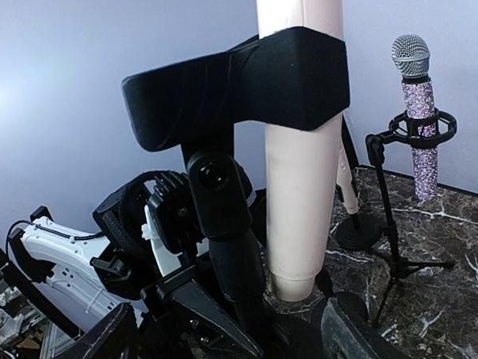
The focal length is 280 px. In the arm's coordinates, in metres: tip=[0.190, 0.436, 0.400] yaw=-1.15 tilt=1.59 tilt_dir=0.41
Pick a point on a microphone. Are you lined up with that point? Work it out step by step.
Microphone: at (410, 50)
Where the gripper would land if lowered straight down: below the picture
Error right in the picture ≈ 0.242 m
Error up in the picture ≈ 0.223 m
Picture right, in the arm's axes = (cos(yaw), sin(yaw)) = (cos(-1.15), sin(-1.15)) = (0.408, -0.913)
Picture up, in the arm's axes = (-sin(yaw), cos(yaw)) = (0.913, 0.408)
Move = error right × picture right + error up × picture up = 0.242 × (0.408, -0.913) + 0.223 × (0.913, 0.408) = (0.302, -0.130) m
Target = tip + move = (0.190, 0.436) + (0.302, -0.130) = (0.492, 0.306) m
Distance to move = √(0.302² + (-0.130)²) = 0.329 m
Lined up (within 0.02 m)? 0.329 ≥ 0.02, so no
